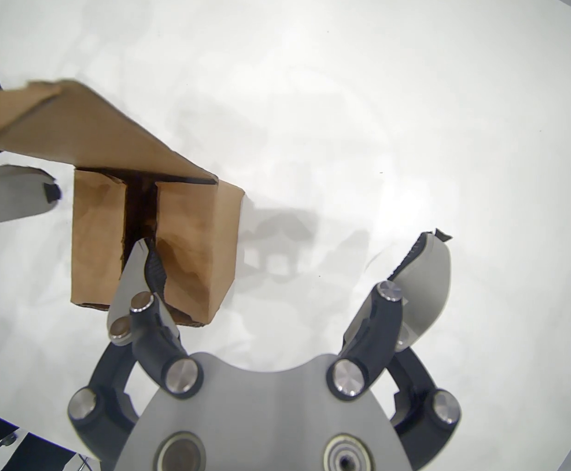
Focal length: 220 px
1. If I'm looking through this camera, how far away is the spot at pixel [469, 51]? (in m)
0.178 meters
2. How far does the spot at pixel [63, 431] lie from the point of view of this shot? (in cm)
22.6 centimeters
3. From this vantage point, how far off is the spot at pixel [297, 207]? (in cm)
19.6 centimeters
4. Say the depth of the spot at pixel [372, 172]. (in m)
0.193 meters
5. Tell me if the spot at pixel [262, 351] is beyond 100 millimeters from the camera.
yes
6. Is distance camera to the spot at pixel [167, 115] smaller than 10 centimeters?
no
